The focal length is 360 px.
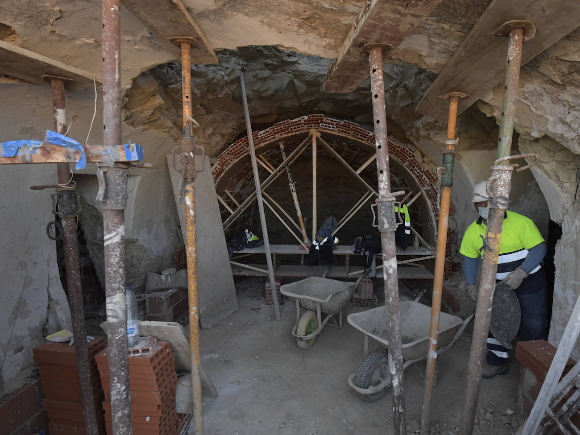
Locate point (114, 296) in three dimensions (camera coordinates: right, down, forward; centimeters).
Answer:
(-90, 40, 188)

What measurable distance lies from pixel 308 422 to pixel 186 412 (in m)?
1.12

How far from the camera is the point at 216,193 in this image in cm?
606

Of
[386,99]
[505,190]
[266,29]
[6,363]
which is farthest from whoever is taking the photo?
[386,99]

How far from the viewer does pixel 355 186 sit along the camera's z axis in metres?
8.89

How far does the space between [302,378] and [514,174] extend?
11.4 feet

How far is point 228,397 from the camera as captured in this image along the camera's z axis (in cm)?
372

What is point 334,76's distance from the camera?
287 cm

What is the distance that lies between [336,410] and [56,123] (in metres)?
3.43

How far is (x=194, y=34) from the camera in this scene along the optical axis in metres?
2.52

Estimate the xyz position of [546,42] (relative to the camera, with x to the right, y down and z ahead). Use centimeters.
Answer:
(157, -107, 209)

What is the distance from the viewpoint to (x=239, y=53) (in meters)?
5.68

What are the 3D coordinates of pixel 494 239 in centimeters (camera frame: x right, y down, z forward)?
(122, 13, 206)

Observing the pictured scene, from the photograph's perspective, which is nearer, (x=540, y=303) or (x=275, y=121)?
(x=540, y=303)

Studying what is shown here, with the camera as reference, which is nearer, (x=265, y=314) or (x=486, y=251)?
(x=486, y=251)

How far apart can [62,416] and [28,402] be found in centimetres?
31

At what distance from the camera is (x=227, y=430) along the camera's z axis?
3228 millimetres

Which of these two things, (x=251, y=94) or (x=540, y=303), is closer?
(x=540, y=303)

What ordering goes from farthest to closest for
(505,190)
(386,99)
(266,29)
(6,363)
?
(386,99)
(6,363)
(266,29)
(505,190)

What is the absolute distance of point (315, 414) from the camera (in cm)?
341

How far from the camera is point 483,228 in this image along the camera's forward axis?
340cm

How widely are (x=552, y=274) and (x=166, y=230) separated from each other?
545 cm

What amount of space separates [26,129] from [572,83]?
4.36 m
